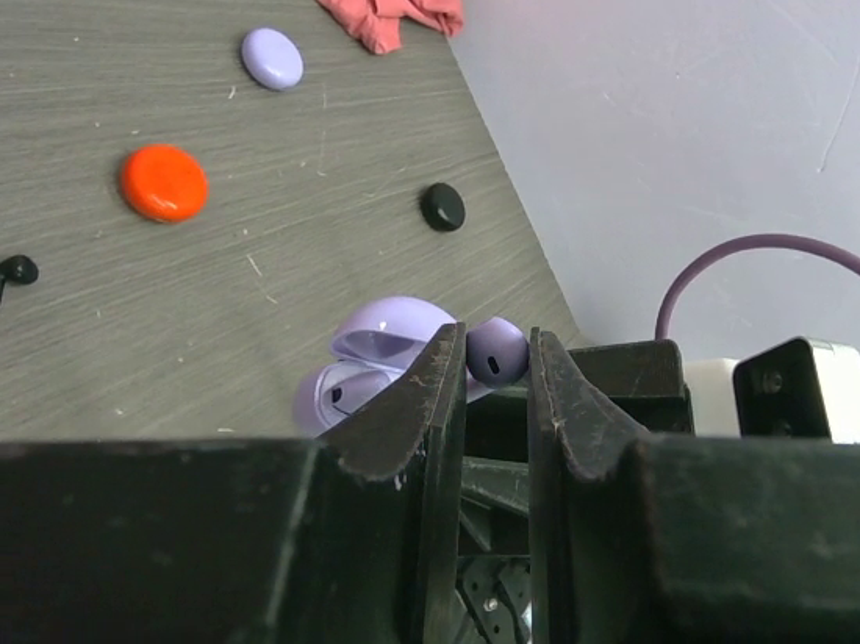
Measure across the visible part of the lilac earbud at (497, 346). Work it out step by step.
Physical size ≈ 1.6 cm
Opposite edges: (497, 318), (497, 386)
Apparent size = 386 - 318 = 68 px
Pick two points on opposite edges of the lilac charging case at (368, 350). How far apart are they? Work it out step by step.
Physical size ≈ 4.8 cm
Opposite edges: (295, 422), (421, 300)
Apparent size = √((421 - 295)² + (422 - 300)²) = 175 px
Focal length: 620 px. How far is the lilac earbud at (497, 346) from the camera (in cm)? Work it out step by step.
Depth = focal length × physical size / apparent size = 620 × 1.6 / 68 = 14.6 cm
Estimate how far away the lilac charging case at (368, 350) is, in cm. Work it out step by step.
Depth = focal length × physical size / apparent size = 620 × 4.8 / 175 = 17.0 cm
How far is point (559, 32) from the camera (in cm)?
71.3
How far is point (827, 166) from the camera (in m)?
0.619
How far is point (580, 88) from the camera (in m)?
0.718
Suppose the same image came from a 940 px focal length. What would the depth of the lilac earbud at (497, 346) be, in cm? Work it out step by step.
Depth = focal length × physical size / apparent size = 940 × 1.6 / 68 = 22.1 cm
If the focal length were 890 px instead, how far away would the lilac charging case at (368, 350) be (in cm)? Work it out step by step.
Depth = focal length × physical size / apparent size = 890 × 4.8 / 175 = 24.4 cm
